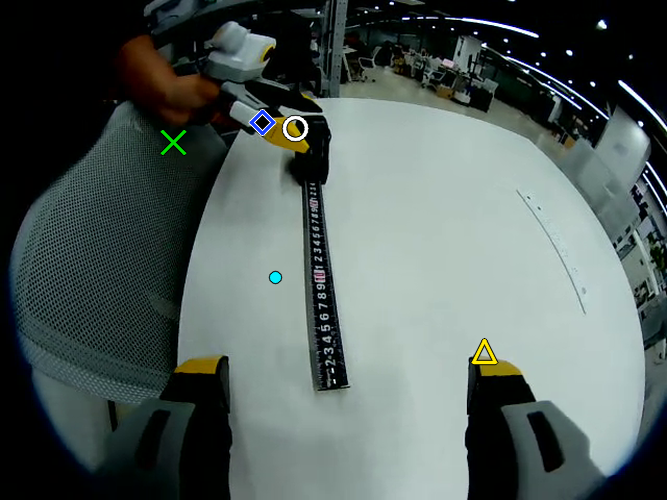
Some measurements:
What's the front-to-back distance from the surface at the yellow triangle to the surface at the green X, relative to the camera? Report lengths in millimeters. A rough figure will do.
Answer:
about 45 mm
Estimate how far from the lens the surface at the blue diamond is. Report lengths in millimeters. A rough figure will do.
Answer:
about 189 mm
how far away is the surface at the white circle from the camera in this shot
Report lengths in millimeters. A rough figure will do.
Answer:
about 198 mm
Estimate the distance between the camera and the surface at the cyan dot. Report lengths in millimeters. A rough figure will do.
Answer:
about 216 mm
